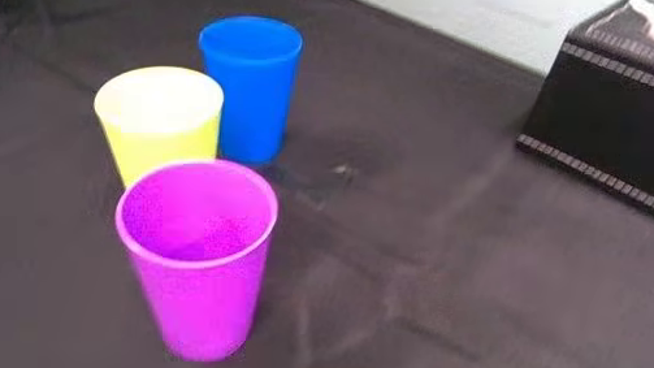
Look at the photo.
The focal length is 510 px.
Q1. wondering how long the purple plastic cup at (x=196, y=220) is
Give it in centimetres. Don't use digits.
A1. Nine centimetres.

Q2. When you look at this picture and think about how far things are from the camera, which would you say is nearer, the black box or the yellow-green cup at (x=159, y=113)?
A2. The yellow-green cup.

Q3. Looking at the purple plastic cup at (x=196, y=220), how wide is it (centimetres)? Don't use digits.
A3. Six centimetres.

